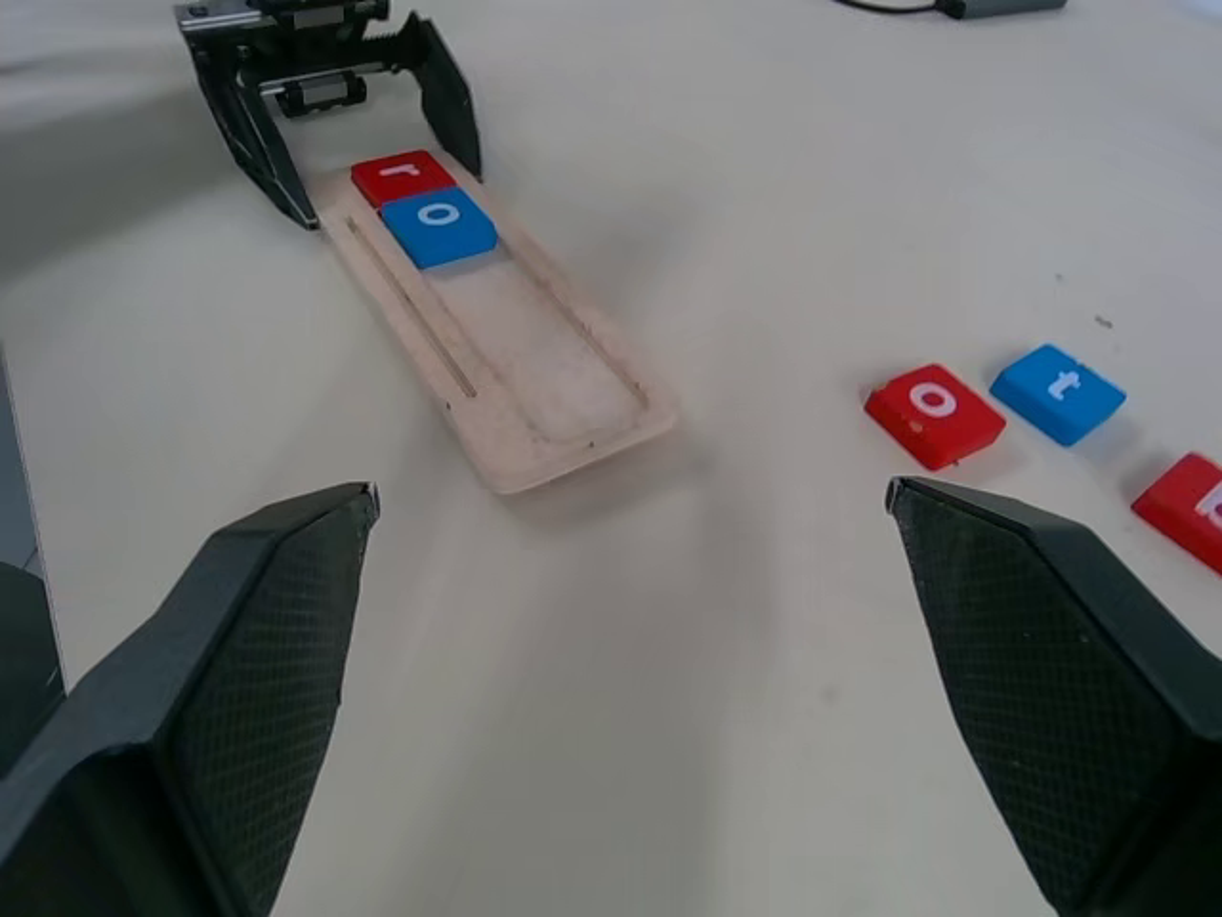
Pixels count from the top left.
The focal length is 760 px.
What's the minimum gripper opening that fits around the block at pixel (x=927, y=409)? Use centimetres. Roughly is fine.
3 centimetres
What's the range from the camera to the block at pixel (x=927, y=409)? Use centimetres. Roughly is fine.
24 centimetres
